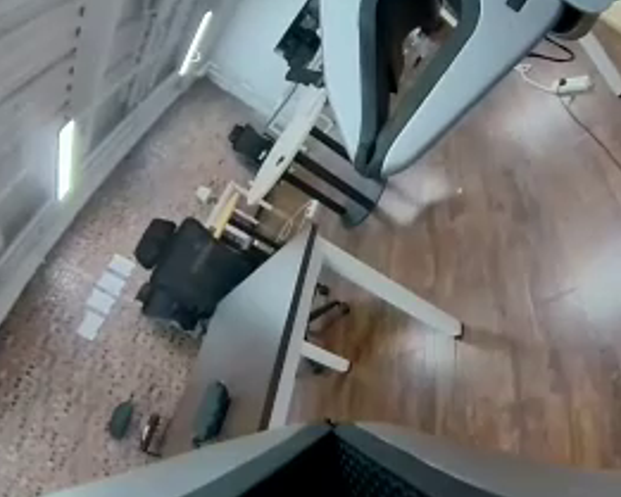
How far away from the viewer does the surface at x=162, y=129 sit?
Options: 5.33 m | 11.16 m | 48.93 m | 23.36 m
5.33 m
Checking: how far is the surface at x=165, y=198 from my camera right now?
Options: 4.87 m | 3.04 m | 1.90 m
4.87 m
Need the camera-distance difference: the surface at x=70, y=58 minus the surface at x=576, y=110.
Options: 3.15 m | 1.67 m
1.67 m
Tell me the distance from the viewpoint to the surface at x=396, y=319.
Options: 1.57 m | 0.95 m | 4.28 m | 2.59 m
1.57 m
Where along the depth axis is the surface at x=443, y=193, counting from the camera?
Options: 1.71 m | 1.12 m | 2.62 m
1.71 m
